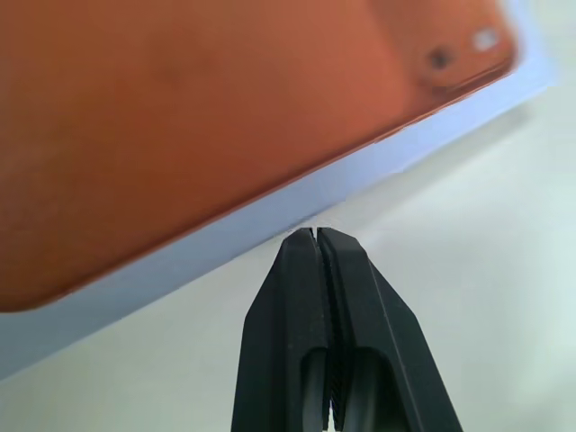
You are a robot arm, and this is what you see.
How far away from the viewer does point (382,305) sit?
[A] 6.6 cm [B] 2.1 cm [C] 11.7 cm [D] 3.7 cm
A
How far does the camera sit from point (312,265)?
[A] 7.5 cm [B] 4.1 cm [C] 24.4 cm [D] 13.5 cm
A
What distance is point (376,277) from the camera at?
[A] 7.3 cm [B] 4.3 cm
A
If you measured straight from point (346,306) to point (376,277) with a ruler, what would you get?
1.3 cm
Please report the distance between the lens and point (345,284).
[A] 15.1 cm [B] 10.1 cm [C] 6.8 cm [D] 22.5 cm
C
Is the gap between the camera and point (327,300) smaller than 17 cm?
[A] Yes [B] No
A
What is the depth value of point (256,309)?
[A] 4.3 cm [B] 6.8 cm
B
